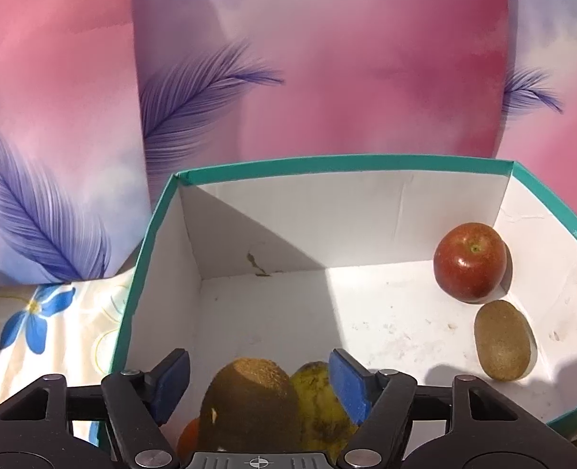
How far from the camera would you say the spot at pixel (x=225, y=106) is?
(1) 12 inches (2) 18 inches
1

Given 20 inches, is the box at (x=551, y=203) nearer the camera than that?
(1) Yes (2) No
1

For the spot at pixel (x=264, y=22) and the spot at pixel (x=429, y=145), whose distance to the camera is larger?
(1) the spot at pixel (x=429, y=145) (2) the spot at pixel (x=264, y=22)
1

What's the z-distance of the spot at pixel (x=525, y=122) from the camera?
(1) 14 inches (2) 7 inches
1

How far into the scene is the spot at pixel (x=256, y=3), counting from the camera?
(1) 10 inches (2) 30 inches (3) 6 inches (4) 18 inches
1

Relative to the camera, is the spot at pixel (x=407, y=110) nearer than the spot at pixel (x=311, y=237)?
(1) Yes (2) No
2

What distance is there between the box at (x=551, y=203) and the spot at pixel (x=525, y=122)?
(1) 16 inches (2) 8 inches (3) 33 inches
2

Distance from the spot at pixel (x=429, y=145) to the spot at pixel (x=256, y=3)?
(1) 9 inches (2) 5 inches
1

